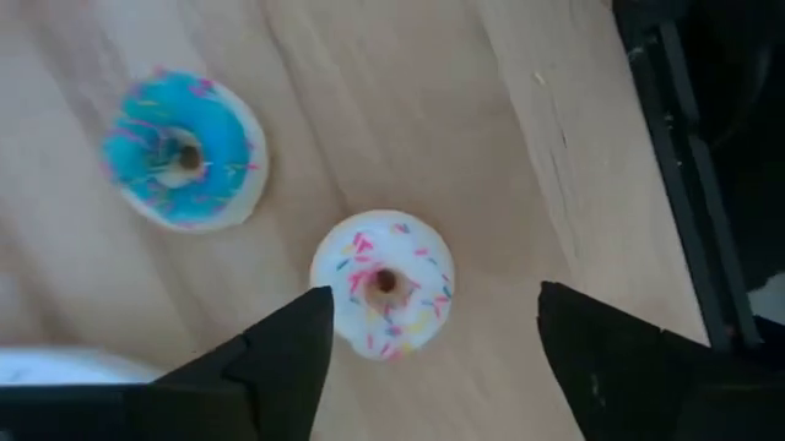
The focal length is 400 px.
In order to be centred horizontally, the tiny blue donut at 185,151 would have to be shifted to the right.
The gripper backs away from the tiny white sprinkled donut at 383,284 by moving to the right.
